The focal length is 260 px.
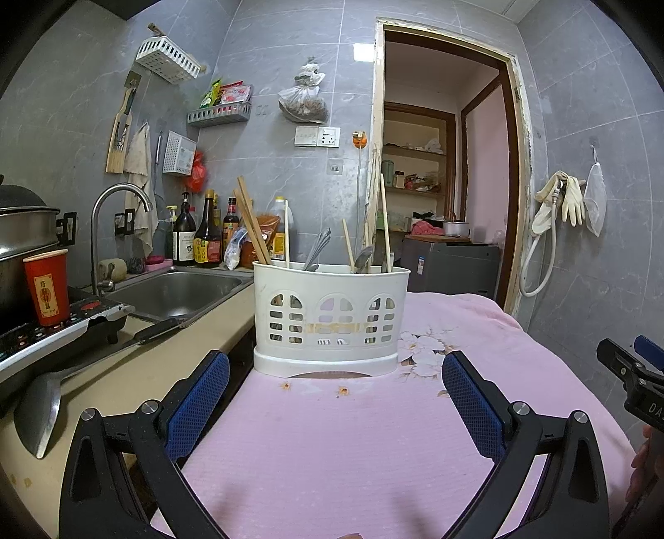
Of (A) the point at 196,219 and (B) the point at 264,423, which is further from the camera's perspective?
(A) the point at 196,219

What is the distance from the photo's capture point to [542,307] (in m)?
0.854

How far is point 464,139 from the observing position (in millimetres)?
1742

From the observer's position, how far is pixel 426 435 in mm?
191

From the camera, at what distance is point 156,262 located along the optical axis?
0.711m

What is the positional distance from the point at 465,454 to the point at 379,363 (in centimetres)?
15.4

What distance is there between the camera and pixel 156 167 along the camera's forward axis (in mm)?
675

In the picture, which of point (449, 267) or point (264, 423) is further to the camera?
point (449, 267)

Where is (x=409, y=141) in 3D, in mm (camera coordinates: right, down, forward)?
(708, -1281, 2037)

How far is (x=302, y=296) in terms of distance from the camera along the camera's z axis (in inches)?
10.36

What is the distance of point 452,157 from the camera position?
74.90 inches

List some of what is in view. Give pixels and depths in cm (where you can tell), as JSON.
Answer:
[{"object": "utensil caddy", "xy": [331, 319], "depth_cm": 27.1}, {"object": "pink flowered cloth", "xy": [332, 448], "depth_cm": 17.8}, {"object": "cooktop", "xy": [54, 332]}, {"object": "red paper cup", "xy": [47, 286]}, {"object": "steel sink", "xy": [174, 290], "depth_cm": 70.8}]

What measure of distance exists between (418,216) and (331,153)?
142.1cm

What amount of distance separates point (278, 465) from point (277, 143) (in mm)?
1002

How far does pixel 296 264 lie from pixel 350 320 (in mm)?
103

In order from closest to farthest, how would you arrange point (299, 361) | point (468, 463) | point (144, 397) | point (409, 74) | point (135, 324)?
point (468, 463) < point (144, 397) < point (299, 361) < point (135, 324) < point (409, 74)

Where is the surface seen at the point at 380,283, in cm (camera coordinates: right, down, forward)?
(5.2, 0.4, 27.5)

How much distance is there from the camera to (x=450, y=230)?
5.153 ft
